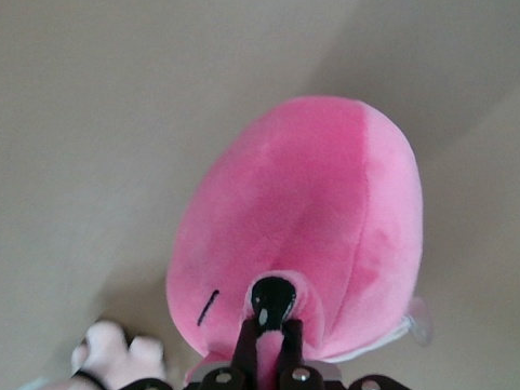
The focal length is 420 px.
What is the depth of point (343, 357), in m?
0.170
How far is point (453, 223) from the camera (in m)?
0.453
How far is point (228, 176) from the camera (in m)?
0.202
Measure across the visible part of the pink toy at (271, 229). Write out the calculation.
True size ~ 11.5 cm
Edges: (178, 230), (421, 228)
Apparent size = sqrt((421 - 178)**2 + (230 - 228)**2) = 243 px
